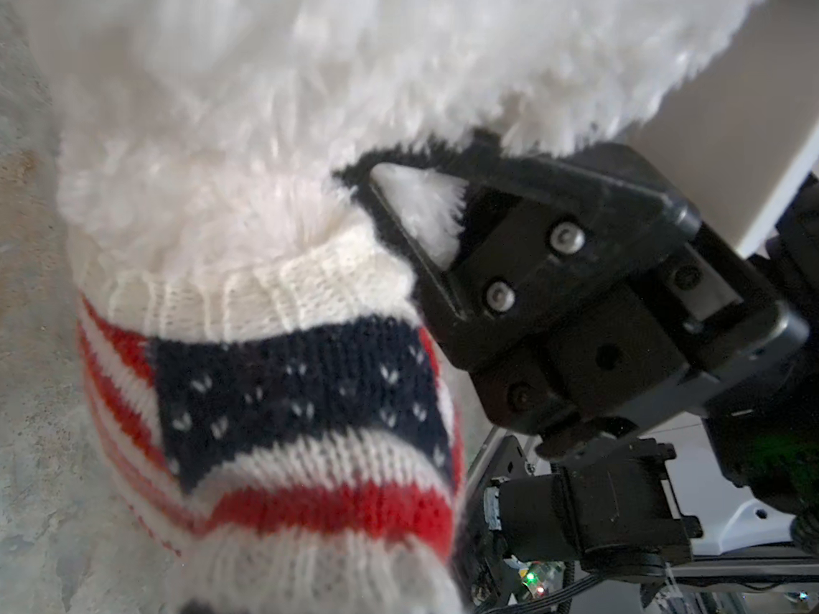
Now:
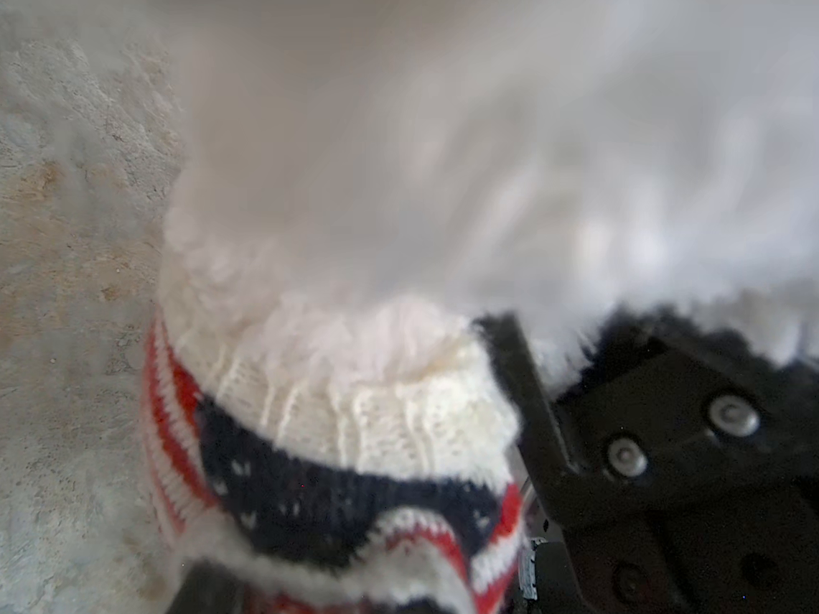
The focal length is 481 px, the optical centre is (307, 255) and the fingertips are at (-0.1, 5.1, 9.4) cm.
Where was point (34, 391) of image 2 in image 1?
[28, 355]
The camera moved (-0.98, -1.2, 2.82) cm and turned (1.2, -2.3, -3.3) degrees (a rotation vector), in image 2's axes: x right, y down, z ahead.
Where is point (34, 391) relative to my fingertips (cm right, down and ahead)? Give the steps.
Same point in image 1: (28, 355)
Lens distortion: small
Corrected for the turn = (28, 355) rotated by (-1.2, 2.3, 3.3) degrees = (47, 348)
Parallax in y = 348 − 391 = -43 px
Pixels from centre = 348 − 255 = 93 px
Depth = (focal length × move down − pixels from centre × move ahead) ÷ parallax = (481 × (-1.2) − 93 × 2.82) ÷ (-43) = (-577.2 − 262.26) ÷ (-43) = -839.46 ÷ (-43) = 19.5 cm
Right of the camera ≈ -11.0 cm
Down from the camera ≈ 5.1 cm
Offset = (right, down, depth) − fingertips = (-11.0, 5.1, 19.5) − (-0.1, 5.1, 9.4) = (-10.9, 0.0, 10.1) cm
Between the fingers? no
